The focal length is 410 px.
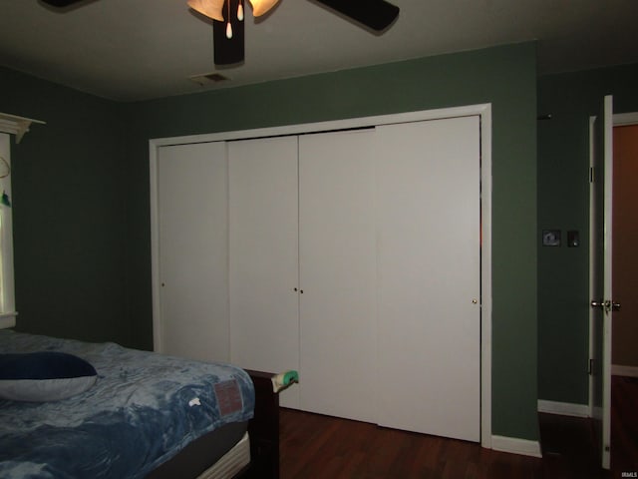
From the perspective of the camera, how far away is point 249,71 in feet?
9.80

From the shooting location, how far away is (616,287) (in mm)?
4027

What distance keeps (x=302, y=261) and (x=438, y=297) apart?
102cm

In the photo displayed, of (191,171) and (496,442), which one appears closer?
(496,442)

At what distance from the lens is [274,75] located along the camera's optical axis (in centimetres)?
307

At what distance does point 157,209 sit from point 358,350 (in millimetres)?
2123

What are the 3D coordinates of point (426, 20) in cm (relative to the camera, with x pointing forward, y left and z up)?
(225, -59, 120)

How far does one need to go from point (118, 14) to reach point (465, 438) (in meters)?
3.24

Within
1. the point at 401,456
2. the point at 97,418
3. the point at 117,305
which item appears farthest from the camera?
the point at 117,305

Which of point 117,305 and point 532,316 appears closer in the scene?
point 532,316

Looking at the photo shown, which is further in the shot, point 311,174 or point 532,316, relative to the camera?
point 311,174

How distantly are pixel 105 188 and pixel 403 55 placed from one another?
2.71 m

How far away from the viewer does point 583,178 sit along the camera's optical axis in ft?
9.93

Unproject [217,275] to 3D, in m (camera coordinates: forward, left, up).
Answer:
(3.37, 0.83, -0.30)

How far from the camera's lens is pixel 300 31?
2.39 meters

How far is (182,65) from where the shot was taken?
2898mm

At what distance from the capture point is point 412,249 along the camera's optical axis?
9.09 feet

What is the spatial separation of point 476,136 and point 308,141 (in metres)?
1.18

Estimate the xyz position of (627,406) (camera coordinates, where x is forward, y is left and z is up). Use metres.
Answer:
(3.26, -2.45, -1.33)

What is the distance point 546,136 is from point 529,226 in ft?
3.26

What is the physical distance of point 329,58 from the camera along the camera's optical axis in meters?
2.77

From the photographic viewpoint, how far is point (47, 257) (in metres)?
3.15

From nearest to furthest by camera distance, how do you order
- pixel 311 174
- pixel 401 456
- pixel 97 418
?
pixel 97 418
pixel 401 456
pixel 311 174
